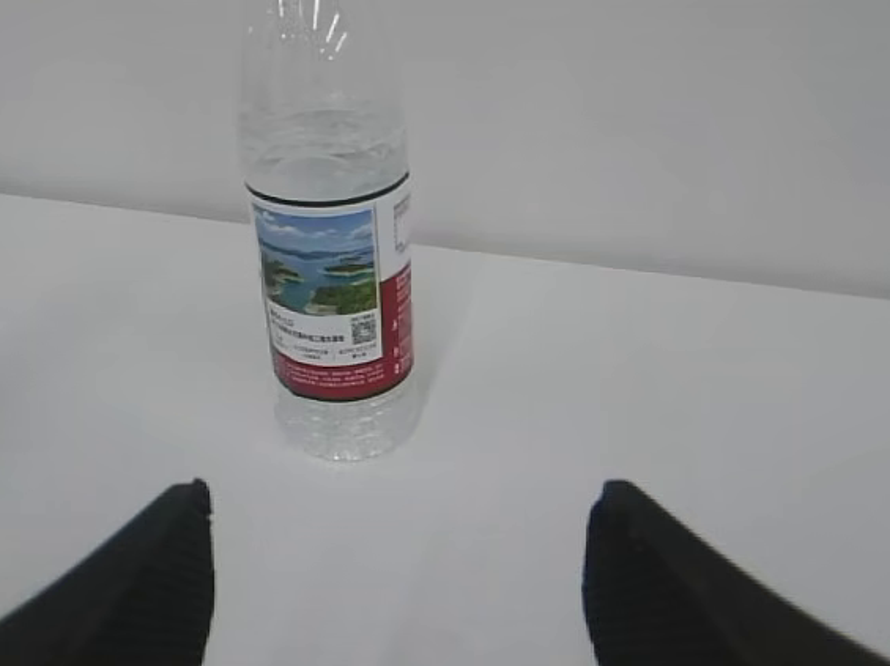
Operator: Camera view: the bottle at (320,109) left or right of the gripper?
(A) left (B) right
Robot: A
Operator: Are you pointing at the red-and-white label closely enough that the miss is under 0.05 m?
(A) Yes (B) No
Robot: A
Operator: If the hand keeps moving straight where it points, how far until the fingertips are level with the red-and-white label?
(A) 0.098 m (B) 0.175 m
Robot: B
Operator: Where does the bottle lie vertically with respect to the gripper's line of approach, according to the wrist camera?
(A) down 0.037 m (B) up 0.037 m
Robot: B
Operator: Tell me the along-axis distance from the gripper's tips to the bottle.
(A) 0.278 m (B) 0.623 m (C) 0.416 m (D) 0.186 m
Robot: D
